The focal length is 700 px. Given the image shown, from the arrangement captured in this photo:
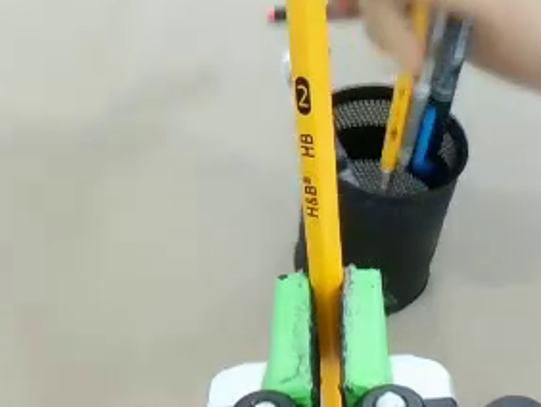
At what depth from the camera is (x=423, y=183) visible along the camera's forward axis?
336 millimetres

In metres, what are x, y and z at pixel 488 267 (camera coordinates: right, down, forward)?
(0.130, 0.040, 0.402)

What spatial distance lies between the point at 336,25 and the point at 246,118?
142 millimetres

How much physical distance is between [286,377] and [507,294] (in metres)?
0.309

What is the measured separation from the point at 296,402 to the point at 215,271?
0.953 feet

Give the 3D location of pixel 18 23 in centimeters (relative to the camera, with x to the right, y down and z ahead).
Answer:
(-22.1, -15.2, 56.3)

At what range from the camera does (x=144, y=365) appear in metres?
0.356

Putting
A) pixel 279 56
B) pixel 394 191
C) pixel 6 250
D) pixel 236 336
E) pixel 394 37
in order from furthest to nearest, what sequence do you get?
pixel 279 56 → pixel 6 250 → pixel 236 336 → pixel 394 191 → pixel 394 37

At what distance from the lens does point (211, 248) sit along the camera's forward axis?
40.8 cm

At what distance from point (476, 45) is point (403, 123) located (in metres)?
0.054

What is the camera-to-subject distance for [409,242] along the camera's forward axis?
34.2cm

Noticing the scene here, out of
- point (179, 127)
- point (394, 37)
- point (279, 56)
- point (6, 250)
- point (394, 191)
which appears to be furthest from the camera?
point (279, 56)

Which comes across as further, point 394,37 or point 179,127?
point 179,127

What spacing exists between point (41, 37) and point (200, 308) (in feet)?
0.981

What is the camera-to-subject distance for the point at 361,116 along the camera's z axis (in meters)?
0.365

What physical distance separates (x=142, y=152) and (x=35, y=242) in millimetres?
98

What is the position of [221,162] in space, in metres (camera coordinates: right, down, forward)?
(-0.032, -0.027, 0.457)

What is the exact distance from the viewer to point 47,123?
479mm

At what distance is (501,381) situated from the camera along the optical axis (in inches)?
13.82

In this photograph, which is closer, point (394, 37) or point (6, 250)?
point (394, 37)

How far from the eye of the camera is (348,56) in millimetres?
541

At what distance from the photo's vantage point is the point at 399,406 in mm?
102
